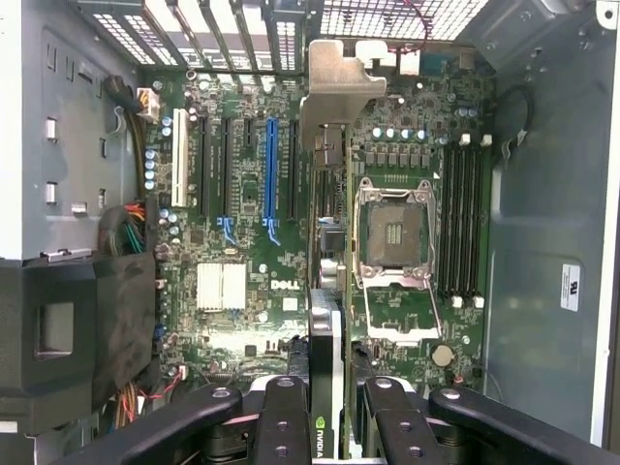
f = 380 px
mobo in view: Yes
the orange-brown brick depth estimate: Orange-brown brick not visible
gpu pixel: x=328, y=321
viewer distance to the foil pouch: Can't see any foil pouch
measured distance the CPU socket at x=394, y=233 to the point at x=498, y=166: 11.4 centimeters
